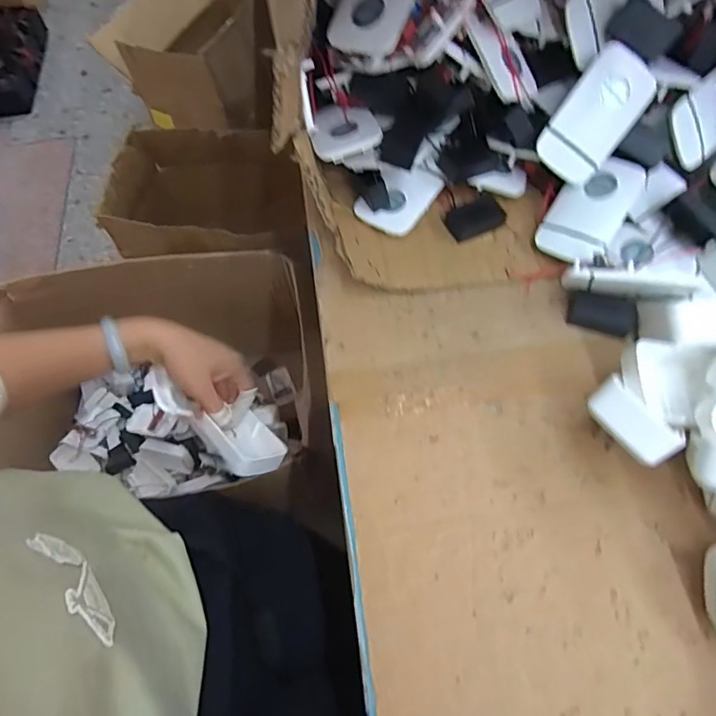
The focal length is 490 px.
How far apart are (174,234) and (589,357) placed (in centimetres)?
85.0

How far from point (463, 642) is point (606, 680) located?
0.295 ft

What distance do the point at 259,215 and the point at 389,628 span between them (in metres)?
1.20

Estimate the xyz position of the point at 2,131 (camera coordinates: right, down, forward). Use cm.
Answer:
(-122.5, -78.2, 167.7)

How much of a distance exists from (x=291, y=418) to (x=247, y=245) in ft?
1.40

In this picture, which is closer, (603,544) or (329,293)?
(603,544)

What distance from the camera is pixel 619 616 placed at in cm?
32.2

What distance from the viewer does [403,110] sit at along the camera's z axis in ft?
1.40

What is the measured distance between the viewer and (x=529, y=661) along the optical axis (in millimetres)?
312

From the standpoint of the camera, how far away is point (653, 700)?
0.988 feet

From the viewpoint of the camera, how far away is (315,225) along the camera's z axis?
470 mm

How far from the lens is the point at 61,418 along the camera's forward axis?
108.4 cm

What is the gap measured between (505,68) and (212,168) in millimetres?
982

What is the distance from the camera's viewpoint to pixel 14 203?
1.54 m

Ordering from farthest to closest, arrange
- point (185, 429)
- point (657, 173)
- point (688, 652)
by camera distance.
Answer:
1. point (185, 429)
2. point (657, 173)
3. point (688, 652)

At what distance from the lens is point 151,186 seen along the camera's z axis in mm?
1246

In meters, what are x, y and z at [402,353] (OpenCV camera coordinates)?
(0.038, -0.004, 0.411)

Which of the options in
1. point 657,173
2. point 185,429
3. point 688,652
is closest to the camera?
point 688,652

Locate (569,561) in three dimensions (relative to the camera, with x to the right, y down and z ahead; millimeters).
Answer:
(146, 141, 337)

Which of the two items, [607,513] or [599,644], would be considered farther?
[607,513]

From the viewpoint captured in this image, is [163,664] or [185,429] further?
[185,429]

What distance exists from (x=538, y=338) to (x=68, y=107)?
1.94 metres

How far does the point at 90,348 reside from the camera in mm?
447
